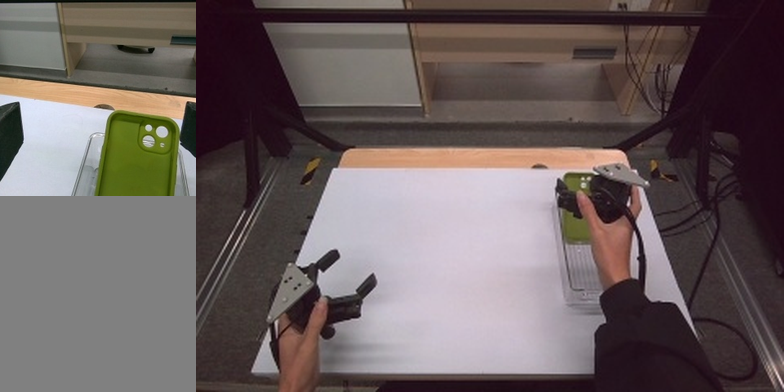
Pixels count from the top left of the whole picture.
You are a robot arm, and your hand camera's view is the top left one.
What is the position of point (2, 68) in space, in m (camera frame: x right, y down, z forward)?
(-0.925, -0.282, 1.657)

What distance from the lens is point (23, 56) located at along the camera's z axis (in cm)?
154.9

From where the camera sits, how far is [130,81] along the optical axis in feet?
5.048

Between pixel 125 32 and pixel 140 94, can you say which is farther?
pixel 125 32

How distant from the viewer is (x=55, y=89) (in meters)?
0.436

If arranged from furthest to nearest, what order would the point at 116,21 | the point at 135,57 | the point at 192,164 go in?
the point at 135,57 > the point at 116,21 > the point at 192,164

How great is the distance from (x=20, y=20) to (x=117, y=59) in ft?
3.212

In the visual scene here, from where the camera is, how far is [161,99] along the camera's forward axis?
1.294ft

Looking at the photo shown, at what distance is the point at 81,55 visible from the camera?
1888 mm

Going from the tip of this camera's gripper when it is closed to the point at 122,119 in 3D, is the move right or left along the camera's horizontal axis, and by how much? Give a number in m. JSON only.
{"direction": "right", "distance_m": 0.027}

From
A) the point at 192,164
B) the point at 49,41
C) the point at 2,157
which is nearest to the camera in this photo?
the point at 2,157

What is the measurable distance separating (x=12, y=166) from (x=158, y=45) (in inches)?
49.93

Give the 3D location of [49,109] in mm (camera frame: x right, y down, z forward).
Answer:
(-98, 22, 351)

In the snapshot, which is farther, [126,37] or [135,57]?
[135,57]

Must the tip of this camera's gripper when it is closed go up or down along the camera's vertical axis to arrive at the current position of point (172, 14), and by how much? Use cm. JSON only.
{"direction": "up", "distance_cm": 53.3}

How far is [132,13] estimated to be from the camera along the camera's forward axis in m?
1.186

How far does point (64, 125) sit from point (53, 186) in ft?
0.360

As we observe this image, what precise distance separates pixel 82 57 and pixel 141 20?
84.7 cm

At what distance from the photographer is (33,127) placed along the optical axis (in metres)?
0.314

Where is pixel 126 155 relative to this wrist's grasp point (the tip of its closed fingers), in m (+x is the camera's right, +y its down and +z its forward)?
(0.029, 0.056, 0.081)

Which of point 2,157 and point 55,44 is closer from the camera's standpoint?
point 2,157

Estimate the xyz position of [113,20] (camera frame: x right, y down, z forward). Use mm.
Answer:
(103, -540, 1244)

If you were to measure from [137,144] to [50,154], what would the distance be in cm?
14.2

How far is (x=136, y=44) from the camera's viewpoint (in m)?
1.321

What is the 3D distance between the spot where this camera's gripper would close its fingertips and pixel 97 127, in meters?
0.205

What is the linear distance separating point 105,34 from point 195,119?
1329 millimetres

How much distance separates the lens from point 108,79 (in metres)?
1.566
